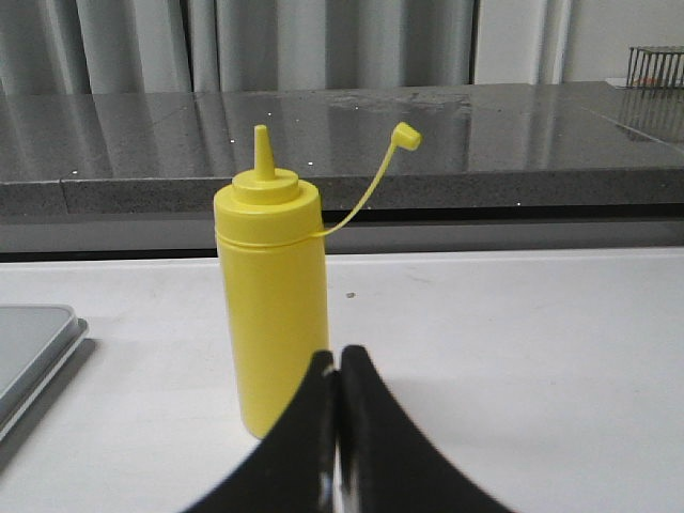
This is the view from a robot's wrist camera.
Query: In this picture, how far from the camera is pixel (288, 306)? (in meters) Tell me briefly.
Result: Looks like 0.301 m.
Query: I need to know which of pixel (280, 293) and pixel (590, 75) is farther from the camera. Tell me briefly.
Result: Probably pixel (590, 75).
Query: Between pixel (288, 306) and pixel (258, 198), what's the distance? (in meters) Answer in a sentence.
Result: The distance is about 0.064 m.
Query: Tell me which of pixel (258, 198) and pixel (146, 274) is more distant from the lens. Answer in a sentence.
Result: I'd go with pixel (146, 274).
Query: What depth does the camera see pixel (564, 259) at? (in meters) Answer in a sentence.
Result: It's 0.571 m away.
Query: does the camera sit more than 1.4 m from pixel (227, 169)
Result: no
